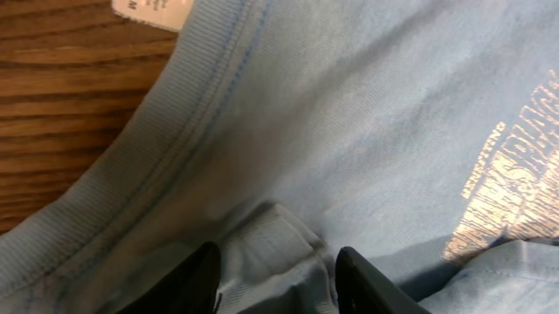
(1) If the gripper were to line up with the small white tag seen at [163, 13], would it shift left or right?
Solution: Left.
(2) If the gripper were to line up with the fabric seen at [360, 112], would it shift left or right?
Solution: Right.
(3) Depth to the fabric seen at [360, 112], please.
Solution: ~105 millimetres.
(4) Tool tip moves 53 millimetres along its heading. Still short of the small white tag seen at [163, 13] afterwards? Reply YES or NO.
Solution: NO.
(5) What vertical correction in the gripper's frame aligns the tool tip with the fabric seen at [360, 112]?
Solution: Up by 41 millimetres.
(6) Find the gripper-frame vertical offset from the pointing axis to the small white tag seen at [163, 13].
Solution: Up by 74 millimetres.
